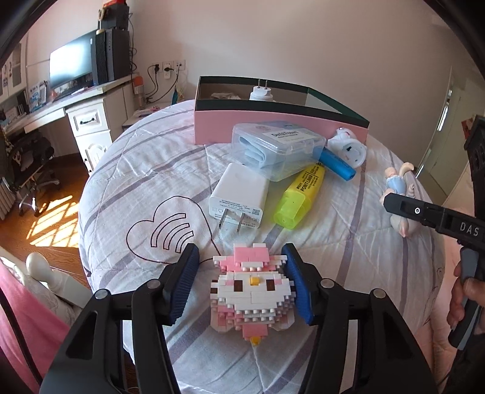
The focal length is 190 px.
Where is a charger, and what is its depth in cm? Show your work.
Pixel: (239, 194)
Opposite edges: (212, 192), (264, 203)
Size in the image = sqrt((264 - 212)^2 + (203 - 192)^2) = 53 px
Actual size ≈ 3.8 cm
Depth = focal length * actual size / size in the image = 190 * 3.8 / 53 = 13.6 cm
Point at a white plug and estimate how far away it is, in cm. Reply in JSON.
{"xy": [261, 92], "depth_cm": 27.2}
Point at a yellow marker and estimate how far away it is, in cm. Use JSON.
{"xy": [300, 194], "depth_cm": 14.6}
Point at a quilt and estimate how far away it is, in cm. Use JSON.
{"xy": [145, 170], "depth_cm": 17.5}
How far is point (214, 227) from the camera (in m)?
0.133
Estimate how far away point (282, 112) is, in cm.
21.6
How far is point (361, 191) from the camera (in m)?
0.188
